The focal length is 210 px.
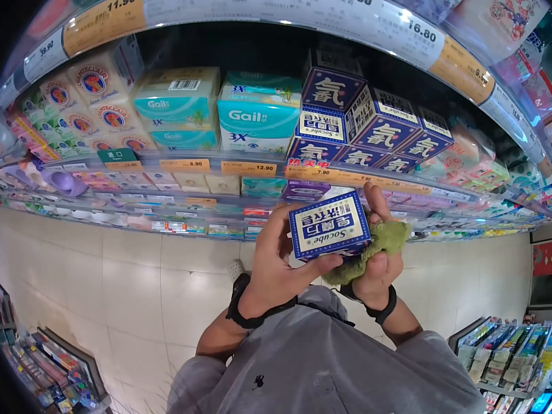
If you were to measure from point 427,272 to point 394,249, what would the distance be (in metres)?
2.282

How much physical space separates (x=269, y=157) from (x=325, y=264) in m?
0.192

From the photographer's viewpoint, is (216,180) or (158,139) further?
(216,180)

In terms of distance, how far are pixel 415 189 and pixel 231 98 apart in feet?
1.285

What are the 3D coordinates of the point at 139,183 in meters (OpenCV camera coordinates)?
(-0.362, -0.061, 0.471)

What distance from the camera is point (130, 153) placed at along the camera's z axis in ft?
0.958

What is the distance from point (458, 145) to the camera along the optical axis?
24.2 cm

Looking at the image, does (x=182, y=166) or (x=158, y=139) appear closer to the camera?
(x=158, y=139)

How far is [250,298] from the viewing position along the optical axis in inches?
9.90

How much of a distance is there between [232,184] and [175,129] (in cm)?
23.9

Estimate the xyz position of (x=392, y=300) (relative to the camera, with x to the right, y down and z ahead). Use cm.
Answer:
(18.1, 14.9, 27.5)

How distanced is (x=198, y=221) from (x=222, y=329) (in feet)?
2.675

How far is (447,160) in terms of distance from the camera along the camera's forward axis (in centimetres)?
29.4

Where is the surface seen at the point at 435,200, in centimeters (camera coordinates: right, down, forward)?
(48.7, -2.3, 51.6)

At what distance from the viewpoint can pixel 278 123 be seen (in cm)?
24.5

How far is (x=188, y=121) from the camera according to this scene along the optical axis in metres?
0.232

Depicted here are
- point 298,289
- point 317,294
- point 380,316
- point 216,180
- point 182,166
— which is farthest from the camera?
point 317,294

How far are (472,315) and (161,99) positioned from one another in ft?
10.312

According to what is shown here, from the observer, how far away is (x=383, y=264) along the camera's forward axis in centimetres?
19.2

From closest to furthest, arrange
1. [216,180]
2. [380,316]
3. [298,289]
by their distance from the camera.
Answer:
[298,289]
[380,316]
[216,180]

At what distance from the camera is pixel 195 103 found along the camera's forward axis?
0.203 m

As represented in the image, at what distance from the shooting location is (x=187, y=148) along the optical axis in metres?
0.298
